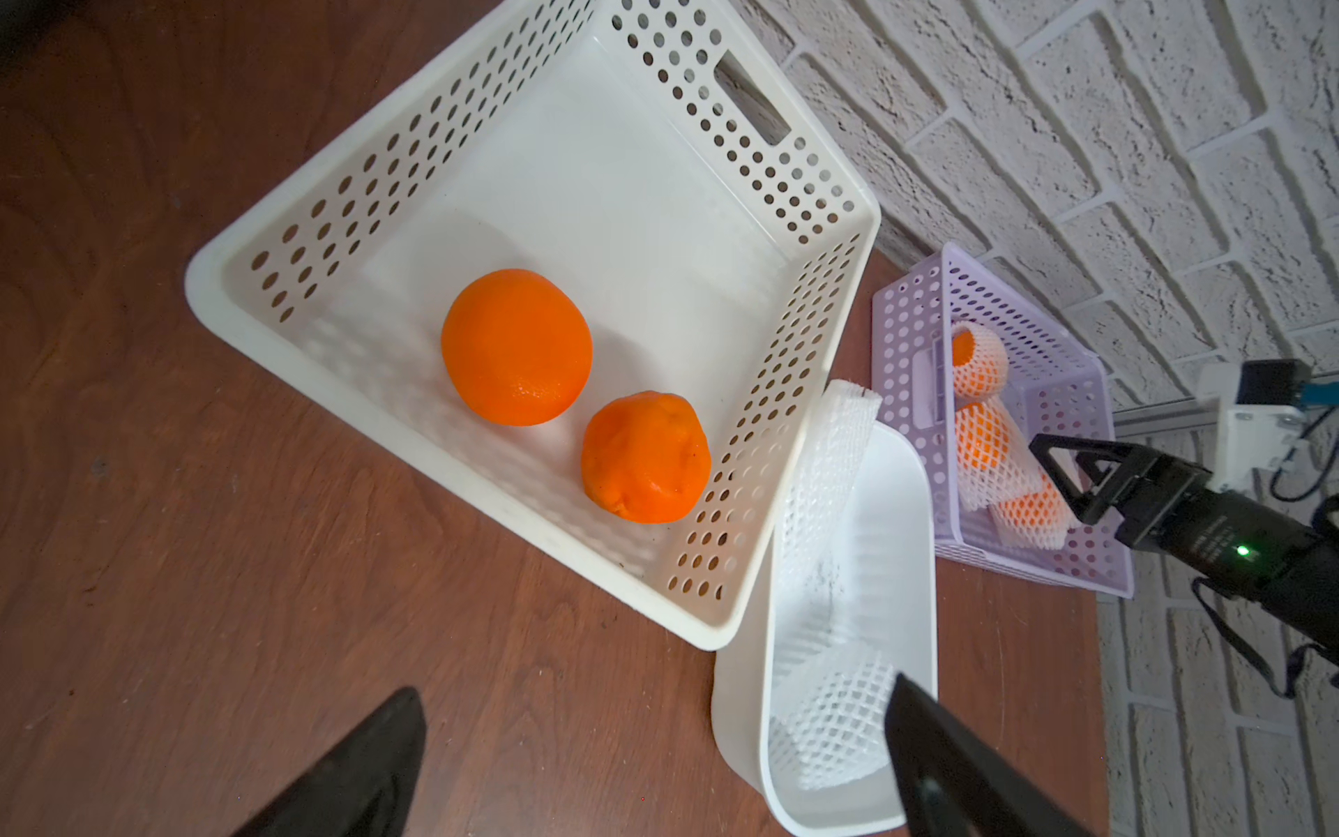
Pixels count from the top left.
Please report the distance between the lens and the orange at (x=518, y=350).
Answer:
23.5 centimeters
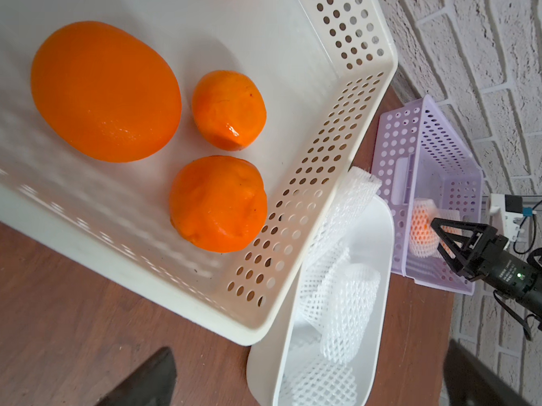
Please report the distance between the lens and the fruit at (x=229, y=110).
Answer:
21.7 centimeters
